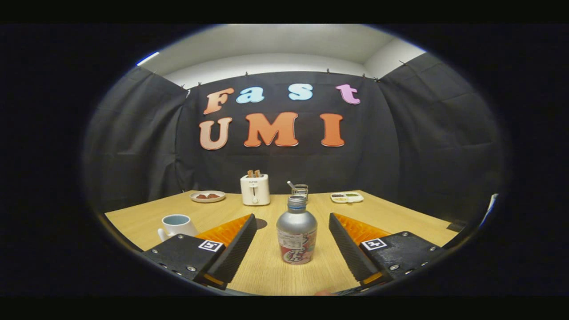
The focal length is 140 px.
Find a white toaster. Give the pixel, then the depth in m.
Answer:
(254, 189), 0.632 m

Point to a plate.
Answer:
(207, 196)

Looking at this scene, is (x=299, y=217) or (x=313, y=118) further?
(x=313, y=118)

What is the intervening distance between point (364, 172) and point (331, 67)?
1154mm

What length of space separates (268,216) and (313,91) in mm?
928

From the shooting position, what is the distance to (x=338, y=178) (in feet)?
2.881

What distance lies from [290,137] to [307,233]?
0.765 metres

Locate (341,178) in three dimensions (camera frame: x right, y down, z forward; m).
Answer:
(0.338, 0.121, 0.877)

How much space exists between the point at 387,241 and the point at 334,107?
98.5cm

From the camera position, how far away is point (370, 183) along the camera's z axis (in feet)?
2.783

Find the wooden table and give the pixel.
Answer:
(400, 213)

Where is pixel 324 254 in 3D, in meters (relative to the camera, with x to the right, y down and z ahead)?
(0.082, 0.240, 0.250)

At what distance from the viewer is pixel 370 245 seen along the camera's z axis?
6.6 cm

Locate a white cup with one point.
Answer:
(177, 225)

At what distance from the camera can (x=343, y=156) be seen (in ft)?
2.870

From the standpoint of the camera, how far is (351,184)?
2.854 ft

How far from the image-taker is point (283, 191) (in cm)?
90.4

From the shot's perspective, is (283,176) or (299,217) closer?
(299,217)

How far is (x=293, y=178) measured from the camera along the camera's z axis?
901 mm

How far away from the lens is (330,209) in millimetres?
569

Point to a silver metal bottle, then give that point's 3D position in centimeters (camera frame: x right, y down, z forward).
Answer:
(297, 235), at (1.4, 13.5, 20.1)
